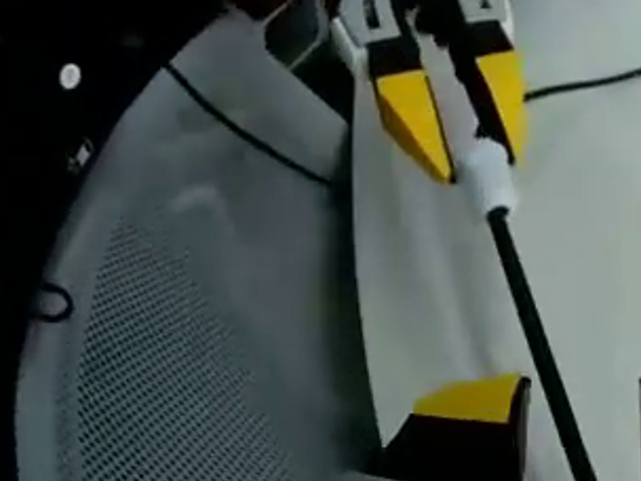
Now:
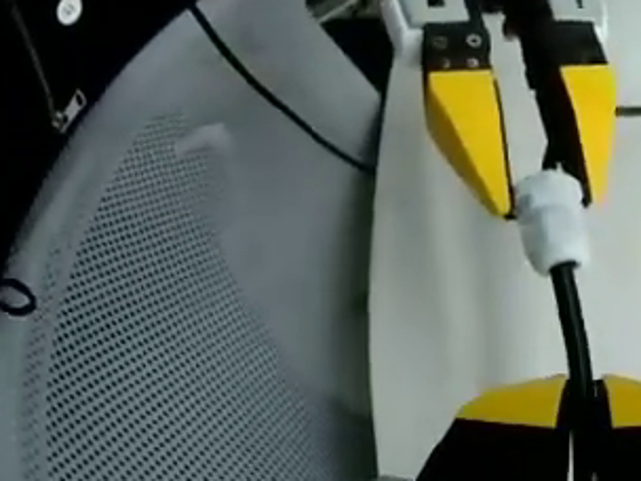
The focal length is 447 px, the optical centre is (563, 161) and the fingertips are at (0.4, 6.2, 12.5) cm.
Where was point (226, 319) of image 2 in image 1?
[233, 342]
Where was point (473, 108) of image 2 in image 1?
[412, 100]
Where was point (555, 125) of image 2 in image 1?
[480, 105]
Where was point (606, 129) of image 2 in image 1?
[518, 100]
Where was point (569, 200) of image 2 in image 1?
[496, 160]
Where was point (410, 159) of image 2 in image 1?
[382, 172]
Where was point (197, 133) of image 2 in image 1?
[189, 174]
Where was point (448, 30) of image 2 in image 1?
[386, 45]
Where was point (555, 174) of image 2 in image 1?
[484, 141]
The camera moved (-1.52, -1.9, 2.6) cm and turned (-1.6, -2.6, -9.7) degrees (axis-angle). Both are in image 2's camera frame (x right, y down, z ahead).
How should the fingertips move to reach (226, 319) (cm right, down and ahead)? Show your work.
Same point in image 1: (233, 342)
Lens distortion: too large to triangulate
Depth by eye: about 15.4 cm
Right of the camera: about -15.6 cm
Down from the camera: about 7.4 cm
Offset = (right, down, depth) - fingertips = (-15.6, 7.4, 15.4) - (0.4, 6.2, 12.5) = (-16.0, 1.2, 2.9) cm
Would closing now pinch that exact spot? no
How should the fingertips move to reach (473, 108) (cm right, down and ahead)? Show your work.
Same point in image 1: (412, 100)
Lens distortion: small
With the camera's turn undone = (412, 100) rotated by (1.6, 2.6, 9.7) degrees = (447, 65)
Shift in y = 65 - 108 = -43 px
Pixels from centre = 65 - 161 = -96 px
Depth = (focal length * move down - pixels from centre * move ahead) / shift = (447 * (-1.9) - (-96) * 2.6) / (-43) = (-849.3 - (-249.6)) / (-43) = -599.7 / (-43) = 13.9 cm
Right of the camera = (x - centre x) * depth / focal length = (473 - 563) * 13.9 / 447 = -2.8 cm
Down from the camera = (y - centre y) * depth / focal length = (108 - 161) * 13.9 / 447 = -1.6 cm
Offset = (right, down, depth) - fingertips = (-2.8, -1.6, 13.9) - (0.4, 6.2, 12.5) = (-3.2, -7.8, 1.4) cm
Would closing now pinch that exact spot? no
